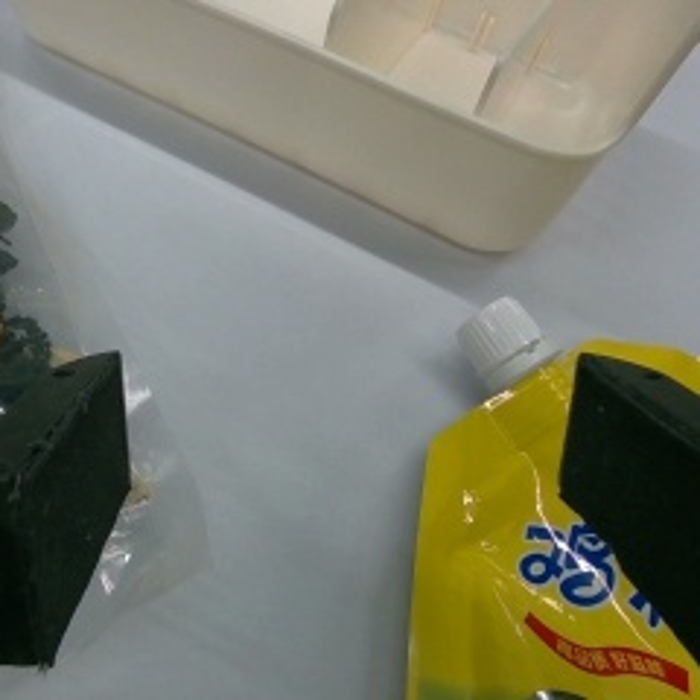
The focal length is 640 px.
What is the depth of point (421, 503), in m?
0.146
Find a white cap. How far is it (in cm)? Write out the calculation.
Pixel: (503, 342)
Edges: (482, 309), (524, 372)
Span in the image = √((524 − 482)² + (372 − 309)²) = 76 px
True span ≈ 2.0 cm
Depth = focal length × true span / span in the image = 640 × 2.0 / 76 = 16.8 cm
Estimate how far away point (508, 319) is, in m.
0.165
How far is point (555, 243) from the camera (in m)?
0.220
